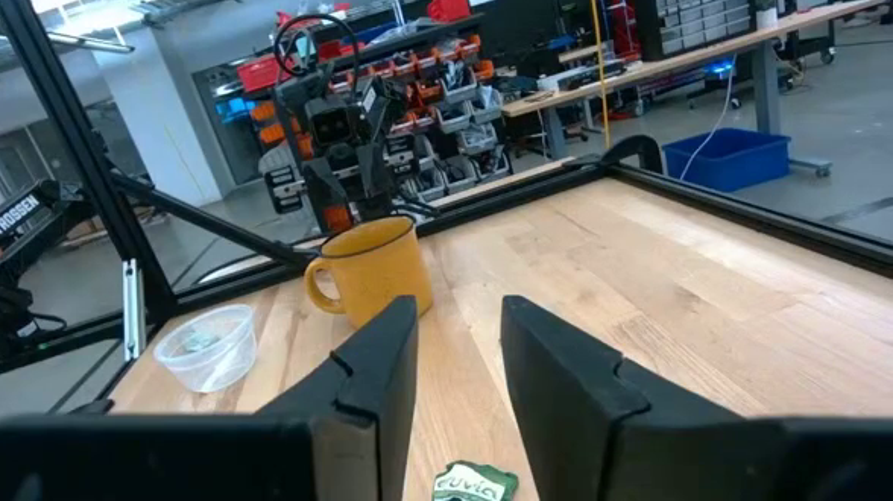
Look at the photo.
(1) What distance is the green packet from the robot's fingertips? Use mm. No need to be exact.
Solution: approx. 233 mm
